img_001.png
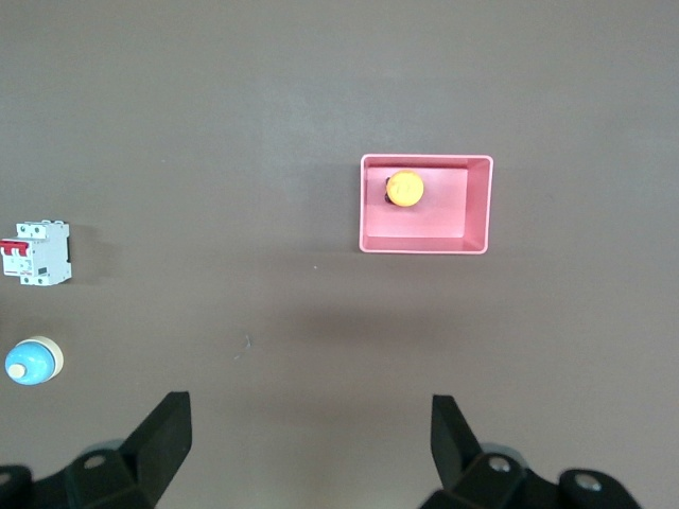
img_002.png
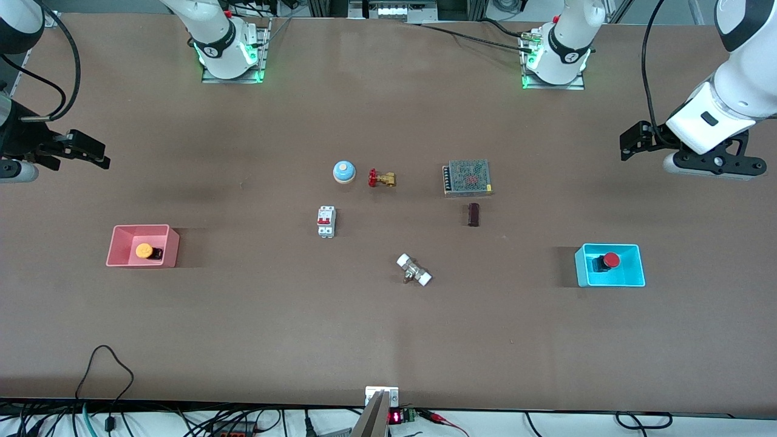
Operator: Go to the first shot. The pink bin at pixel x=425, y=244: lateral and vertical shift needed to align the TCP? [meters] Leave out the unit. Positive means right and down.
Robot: (+0.115, -0.035)
